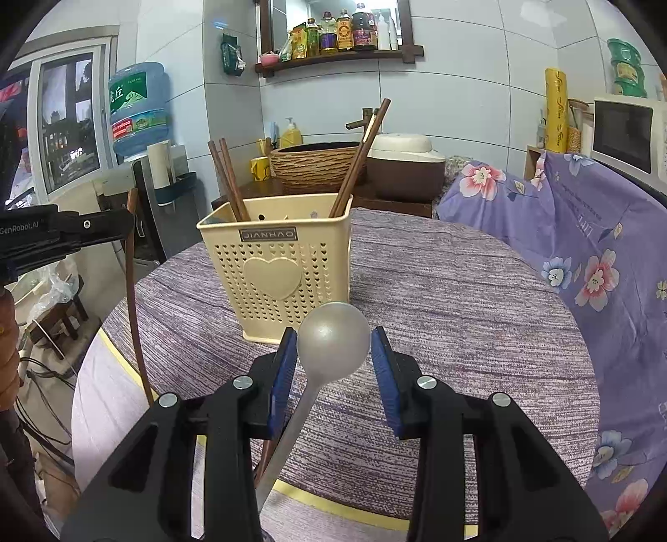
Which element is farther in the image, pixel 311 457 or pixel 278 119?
pixel 278 119

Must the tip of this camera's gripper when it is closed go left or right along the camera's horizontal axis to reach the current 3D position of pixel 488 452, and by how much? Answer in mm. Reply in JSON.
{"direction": "right", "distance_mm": 44}

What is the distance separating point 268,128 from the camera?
3.691ft

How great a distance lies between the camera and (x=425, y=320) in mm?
302

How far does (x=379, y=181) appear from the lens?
2.278ft

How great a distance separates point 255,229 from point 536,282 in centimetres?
42.2

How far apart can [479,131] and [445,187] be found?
1.563 feet

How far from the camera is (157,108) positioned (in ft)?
2.245

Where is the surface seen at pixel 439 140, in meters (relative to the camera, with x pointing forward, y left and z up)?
(0.961, -0.463, 0.565)

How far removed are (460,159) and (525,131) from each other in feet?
1.477

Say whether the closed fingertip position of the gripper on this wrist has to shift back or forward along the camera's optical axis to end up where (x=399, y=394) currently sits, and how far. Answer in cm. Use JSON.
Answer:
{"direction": "back", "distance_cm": 5.5}

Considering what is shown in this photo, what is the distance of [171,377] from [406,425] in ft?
0.957

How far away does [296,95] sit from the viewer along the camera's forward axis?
100.9 centimetres

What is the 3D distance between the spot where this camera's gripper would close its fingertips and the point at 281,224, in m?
0.110

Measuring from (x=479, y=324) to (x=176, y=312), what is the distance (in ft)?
1.425

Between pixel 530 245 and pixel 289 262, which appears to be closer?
pixel 289 262

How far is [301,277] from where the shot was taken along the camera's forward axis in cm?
22.9

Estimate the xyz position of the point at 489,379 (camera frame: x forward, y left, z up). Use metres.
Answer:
(0.215, -0.163, -0.116)

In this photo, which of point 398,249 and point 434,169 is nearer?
point 398,249

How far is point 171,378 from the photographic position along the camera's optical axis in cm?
24.1

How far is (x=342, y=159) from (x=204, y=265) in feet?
1.744

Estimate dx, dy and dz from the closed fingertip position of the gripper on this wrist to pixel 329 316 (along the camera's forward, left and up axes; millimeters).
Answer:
(3, 4, 12)

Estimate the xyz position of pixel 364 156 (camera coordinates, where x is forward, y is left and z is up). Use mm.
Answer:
(221, -27, 105)

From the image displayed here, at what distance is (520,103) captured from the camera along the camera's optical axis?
2.381 ft

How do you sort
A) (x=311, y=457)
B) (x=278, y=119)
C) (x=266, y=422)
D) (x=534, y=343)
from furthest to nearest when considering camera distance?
(x=278, y=119) > (x=534, y=343) > (x=311, y=457) > (x=266, y=422)

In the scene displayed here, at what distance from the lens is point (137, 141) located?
2.215ft

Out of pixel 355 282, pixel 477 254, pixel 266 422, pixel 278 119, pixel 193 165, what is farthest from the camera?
pixel 278 119
